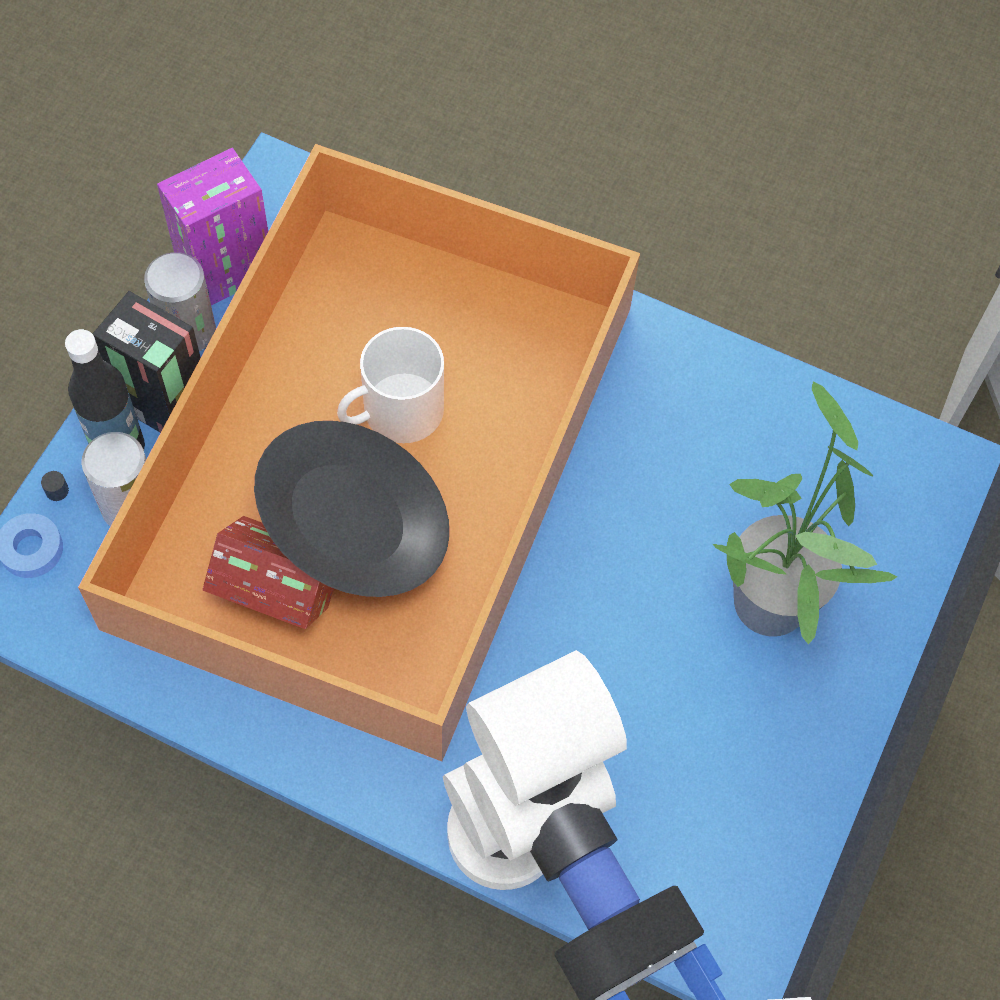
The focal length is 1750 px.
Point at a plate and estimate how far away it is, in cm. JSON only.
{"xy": [351, 508], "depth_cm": 189.6}
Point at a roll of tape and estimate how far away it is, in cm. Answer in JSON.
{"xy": [37, 559], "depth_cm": 190.8}
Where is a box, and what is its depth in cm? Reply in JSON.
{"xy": [263, 576], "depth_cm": 183.4}
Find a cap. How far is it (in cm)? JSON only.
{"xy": [54, 485], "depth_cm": 194.0}
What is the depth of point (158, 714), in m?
1.856
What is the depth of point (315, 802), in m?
1.819
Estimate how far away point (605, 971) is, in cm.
134.4
